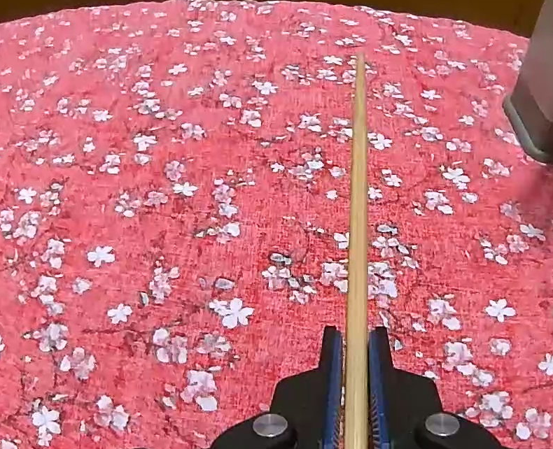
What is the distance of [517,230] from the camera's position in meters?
0.157

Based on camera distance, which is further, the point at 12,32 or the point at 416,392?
the point at 12,32

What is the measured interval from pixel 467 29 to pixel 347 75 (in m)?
0.131

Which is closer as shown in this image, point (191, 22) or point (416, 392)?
point (416, 392)

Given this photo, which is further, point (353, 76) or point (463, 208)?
point (353, 76)

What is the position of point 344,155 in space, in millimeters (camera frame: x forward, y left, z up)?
(187, -30, 30)

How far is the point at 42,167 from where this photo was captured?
18.9 cm

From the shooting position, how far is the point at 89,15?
30.7 cm

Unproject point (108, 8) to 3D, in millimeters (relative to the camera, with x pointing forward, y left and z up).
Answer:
(315, 149, 180)

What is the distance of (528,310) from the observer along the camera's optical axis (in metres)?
0.133

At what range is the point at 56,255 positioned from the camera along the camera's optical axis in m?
0.154

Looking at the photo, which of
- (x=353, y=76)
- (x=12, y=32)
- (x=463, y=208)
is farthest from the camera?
(x=12, y=32)

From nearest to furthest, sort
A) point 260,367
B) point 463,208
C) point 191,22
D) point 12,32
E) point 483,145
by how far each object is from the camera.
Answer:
point 260,367 < point 463,208 < point 483,145 < point 191,22 < point 12,32

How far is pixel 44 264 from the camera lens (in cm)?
15.2

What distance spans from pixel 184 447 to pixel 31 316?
7.5cm

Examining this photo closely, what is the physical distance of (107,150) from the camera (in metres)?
0.193

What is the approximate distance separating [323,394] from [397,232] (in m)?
0.088

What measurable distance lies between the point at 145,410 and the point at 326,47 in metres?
0.225

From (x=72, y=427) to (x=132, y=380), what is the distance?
0.086 ft

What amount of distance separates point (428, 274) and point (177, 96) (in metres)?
0.156

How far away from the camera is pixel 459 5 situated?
1.144 m

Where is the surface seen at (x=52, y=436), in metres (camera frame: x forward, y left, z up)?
(0.110, 0.073, -0.064)

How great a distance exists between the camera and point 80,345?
131mm
